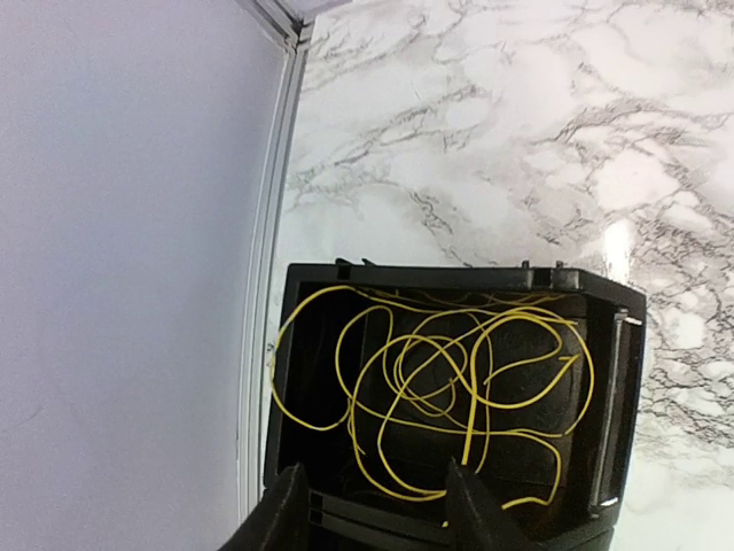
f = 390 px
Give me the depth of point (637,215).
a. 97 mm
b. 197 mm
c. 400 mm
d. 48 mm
b.
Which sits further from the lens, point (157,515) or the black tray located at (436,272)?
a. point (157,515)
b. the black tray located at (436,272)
a.
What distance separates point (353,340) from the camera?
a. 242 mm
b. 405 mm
a.
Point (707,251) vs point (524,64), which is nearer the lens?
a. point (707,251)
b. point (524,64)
a.
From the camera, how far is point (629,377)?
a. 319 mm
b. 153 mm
b.
